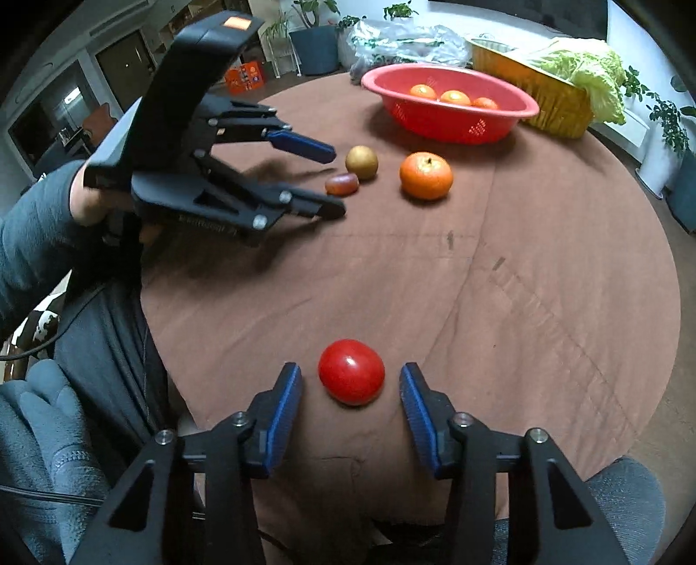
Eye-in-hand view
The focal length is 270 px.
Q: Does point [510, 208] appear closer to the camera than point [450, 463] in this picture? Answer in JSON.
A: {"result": false}
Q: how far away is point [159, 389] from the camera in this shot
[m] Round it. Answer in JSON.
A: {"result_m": 0.24}
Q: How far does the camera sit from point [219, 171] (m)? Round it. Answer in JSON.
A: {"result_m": 0.13}
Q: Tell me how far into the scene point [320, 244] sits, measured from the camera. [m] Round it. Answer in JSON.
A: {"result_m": 0.18}
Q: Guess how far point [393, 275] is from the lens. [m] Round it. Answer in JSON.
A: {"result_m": 0.16}
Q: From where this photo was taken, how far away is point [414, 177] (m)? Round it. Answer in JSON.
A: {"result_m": 0.17}
